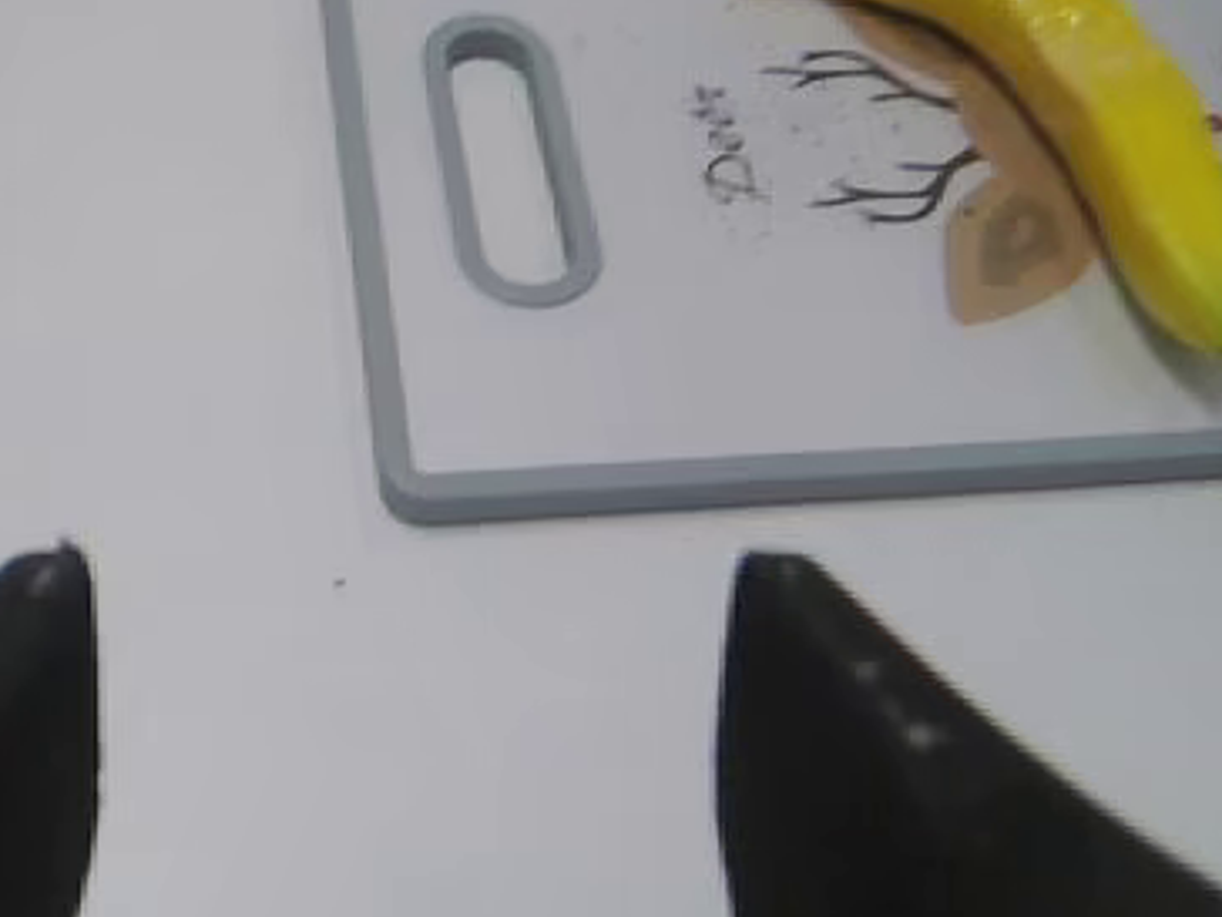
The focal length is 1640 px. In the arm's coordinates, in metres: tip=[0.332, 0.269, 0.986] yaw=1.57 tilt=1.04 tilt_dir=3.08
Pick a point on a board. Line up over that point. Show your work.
Board: at (642, 387)
Going straight down, the gripper lands: below the picture
Gap right in the picture ≈ 0.086 m
Gap up in the picture ≈ 0.185 m
Picture right, in the arm's axes = (cos(yaw), sin(yaw)) = (cos(1.57), sin(1.57)) = (0.001, 1.000)
Picture up, in the arm's axes = (-sin(yaw), cos(yaw)) = (-1.000, 0.001)
Move = gap right × picture right + gap up × picture up = 0.086 × (0.001, 1.000) + 0.185 × (-1.000, 0.001) = (-0.185, 0.086) m
Target = tip + move = (0.332, 0.269) + (-0.185, 0.086) = (0.147, 0.355) m
Distance to move = √((-0.185)² + 0.086²) = 0.204 m
Lined up before moving (within 0.02 m)? 0.204 ≥ 0.02, so no
